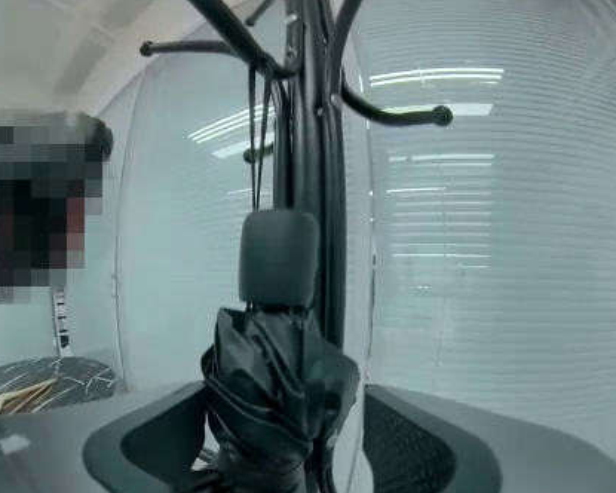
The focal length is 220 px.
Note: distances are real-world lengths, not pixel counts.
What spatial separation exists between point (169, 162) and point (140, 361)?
2.869 ft

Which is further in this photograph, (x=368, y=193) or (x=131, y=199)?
(x=131, y=199)

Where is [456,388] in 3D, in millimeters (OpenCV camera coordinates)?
(360, 320, 416)

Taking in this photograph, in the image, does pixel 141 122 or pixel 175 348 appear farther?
pixel 141 122

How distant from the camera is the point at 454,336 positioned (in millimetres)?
437

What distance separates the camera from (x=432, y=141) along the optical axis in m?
0.491

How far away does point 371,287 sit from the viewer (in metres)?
0.512

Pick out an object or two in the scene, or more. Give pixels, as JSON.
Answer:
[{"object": "folded black umbrella", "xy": [267, 409]}]

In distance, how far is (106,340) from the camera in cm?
87.7

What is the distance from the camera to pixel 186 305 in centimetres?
68.9

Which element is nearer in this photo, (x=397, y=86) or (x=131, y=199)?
(x=397, y=86)

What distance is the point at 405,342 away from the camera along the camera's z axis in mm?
474

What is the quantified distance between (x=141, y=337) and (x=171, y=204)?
590 millimetres

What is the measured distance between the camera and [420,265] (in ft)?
1.585

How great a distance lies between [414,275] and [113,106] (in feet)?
6.325

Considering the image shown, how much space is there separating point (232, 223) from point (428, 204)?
52.5cm

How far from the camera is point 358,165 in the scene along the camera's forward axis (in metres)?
0.543

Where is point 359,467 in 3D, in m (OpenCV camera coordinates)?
(0.156, 0.587, 0.431)
